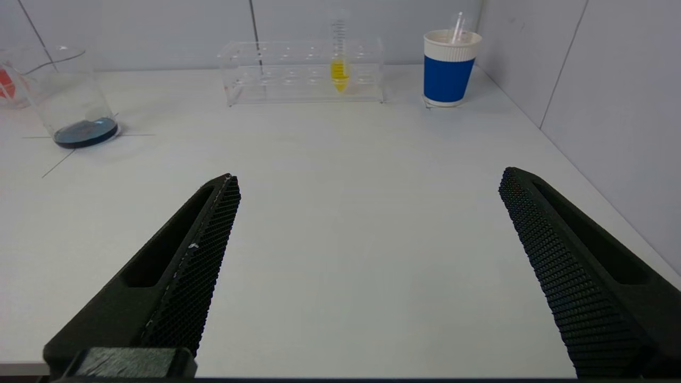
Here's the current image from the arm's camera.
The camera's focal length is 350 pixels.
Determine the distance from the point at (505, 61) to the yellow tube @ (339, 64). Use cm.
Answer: Looks like 26.3 cm.
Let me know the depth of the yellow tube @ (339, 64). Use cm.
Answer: It's 50.4 cm away.
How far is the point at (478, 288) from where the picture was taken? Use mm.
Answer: 258 mm, roughly.
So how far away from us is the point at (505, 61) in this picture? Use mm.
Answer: It's 540 mm away.
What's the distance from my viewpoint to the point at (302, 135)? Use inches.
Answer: About 17.5 in from the camera.
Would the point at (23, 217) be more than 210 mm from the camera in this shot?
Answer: Yes
